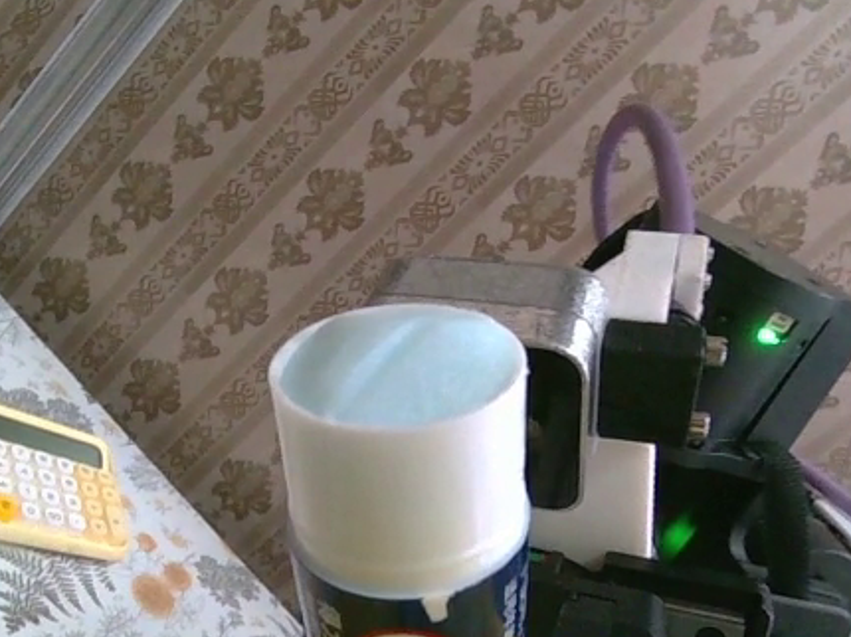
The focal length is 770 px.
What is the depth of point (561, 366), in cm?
12.2
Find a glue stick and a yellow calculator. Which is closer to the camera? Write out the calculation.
Glue stick: pixel (400, 396), depth ≈ 6.7 cm
Yellow calculator: pixel (40, 483), depth ≈ 57.5 cm
Comparison: 6.7 < 57.5
Closer to the camera: glue stick
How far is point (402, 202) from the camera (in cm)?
72.1
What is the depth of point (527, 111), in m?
0.69
